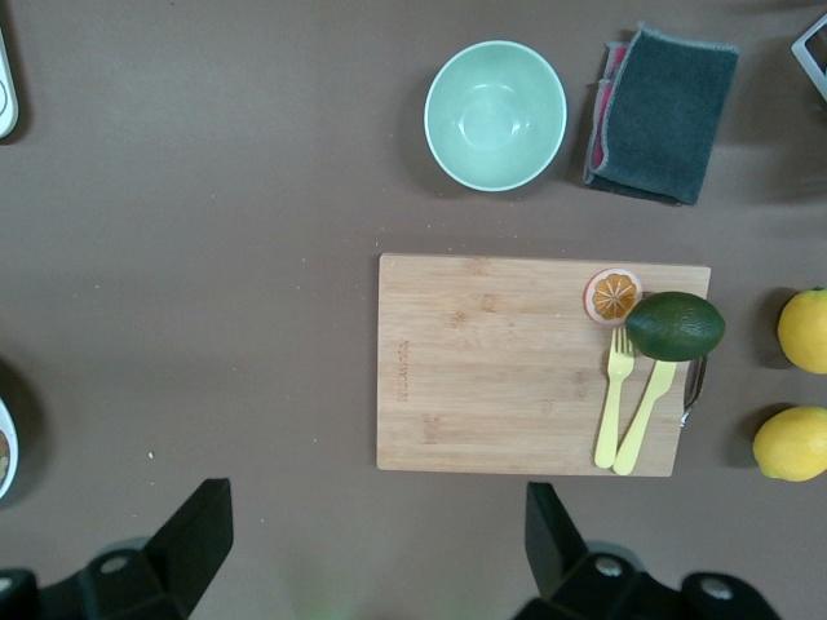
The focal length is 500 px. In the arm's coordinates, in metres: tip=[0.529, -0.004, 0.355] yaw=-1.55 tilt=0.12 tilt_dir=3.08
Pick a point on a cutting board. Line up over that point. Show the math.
Cutting board: at (492, 368)
Where the gripper would land: (405, 291)
Error right in the image ~ 0.089 m
Error up in the image ~ -0.083 m
Image right, in the arm's axes = (cos(yaw), sin(yaw)) = (cos(-1.55), sin(-1.55)) = (0.021, -1.000)
Image up, in the arm's axes = (-sin(yaw), cos(yaw)) = (1.000, 0.021)
Move = error right * image right + error up * image up = 0.089 * (0.021, -1.000) + (-0.083) * (1.000, 0.021) = (-0.081, -0.091) m
Target = tip + move = (0.529, -0.004) + (-0.081, -0.091) = (0.448, -0.095) m
Distance to move = sqrt((-0.081)**2 + (-0.091)**2) = 0.122 m
Lined up to begin with (within 0.02 m)? 0.122 >= 0.02, so no
